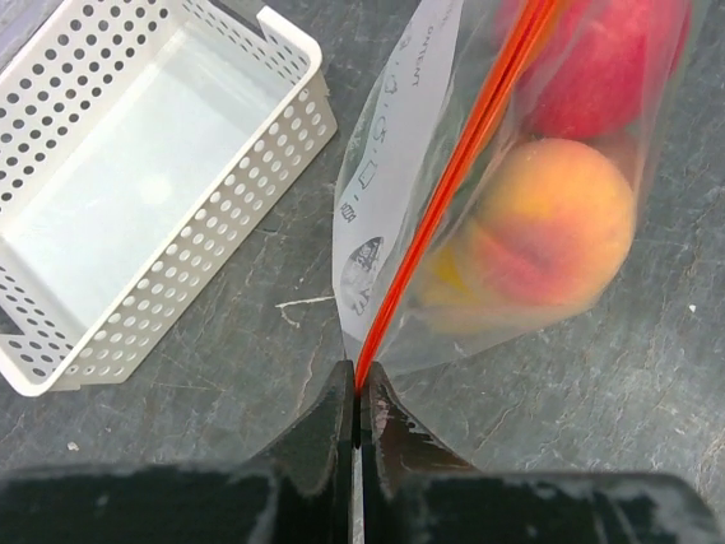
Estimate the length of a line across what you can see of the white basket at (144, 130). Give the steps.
Actual size ~ 21.5 cm
Edges: (0, 75), (222, 263)
Size in pixels = sqrt((222 - 0)**2 + (263 - 75)**2) = 291 px
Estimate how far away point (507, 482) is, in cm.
3.3
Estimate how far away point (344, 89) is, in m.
0.399
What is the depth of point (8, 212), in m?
0.431
